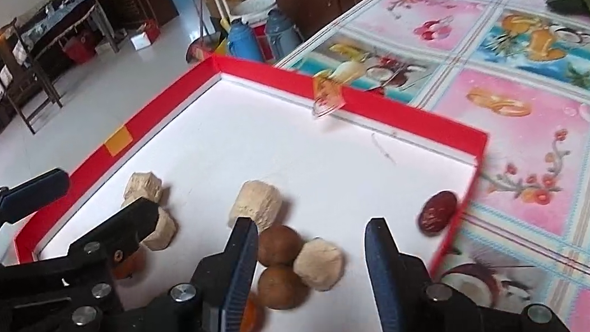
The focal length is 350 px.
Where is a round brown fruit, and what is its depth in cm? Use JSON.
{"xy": [279, 242], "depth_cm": 16.9}
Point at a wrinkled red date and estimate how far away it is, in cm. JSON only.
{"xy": [437, 212], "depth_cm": 17.0}
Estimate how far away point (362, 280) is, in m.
0.167
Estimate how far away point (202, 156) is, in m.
0.263
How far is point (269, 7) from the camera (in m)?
1.795
